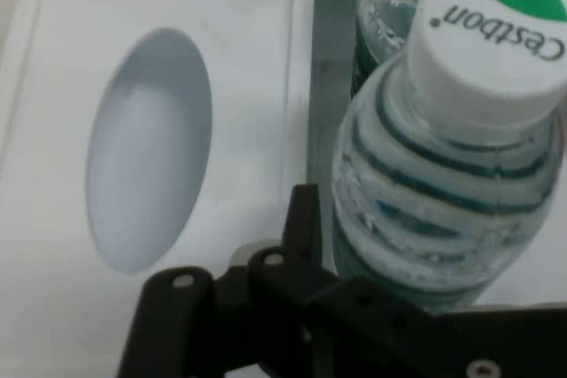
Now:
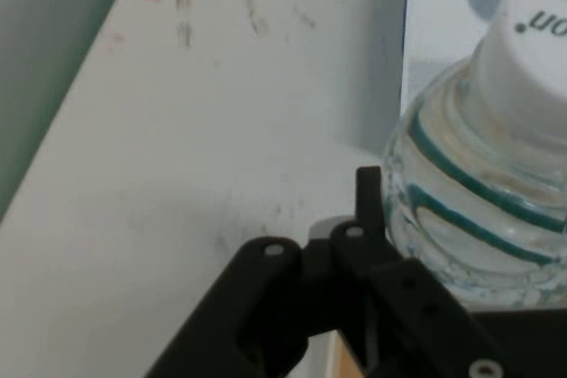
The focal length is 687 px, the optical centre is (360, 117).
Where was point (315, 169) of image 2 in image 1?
out of view
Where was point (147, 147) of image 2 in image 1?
out of view
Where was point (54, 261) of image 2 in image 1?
out of view
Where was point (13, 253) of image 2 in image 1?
out of view
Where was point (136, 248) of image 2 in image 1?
out of view
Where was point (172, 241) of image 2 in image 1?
out of view
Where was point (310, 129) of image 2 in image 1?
out of view
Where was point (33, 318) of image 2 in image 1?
out of view
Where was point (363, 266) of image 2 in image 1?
on the gripper
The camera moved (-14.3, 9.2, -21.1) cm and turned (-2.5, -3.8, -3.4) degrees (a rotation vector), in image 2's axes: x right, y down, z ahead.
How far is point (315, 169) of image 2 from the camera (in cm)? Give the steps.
Same point in image 1: out of view, so can't triangulate
Depth ≈ 48.9 cm
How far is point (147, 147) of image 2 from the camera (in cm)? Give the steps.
Same point in image 1: out of view, so can't triangulate
Depth ≈ 49.8 cm
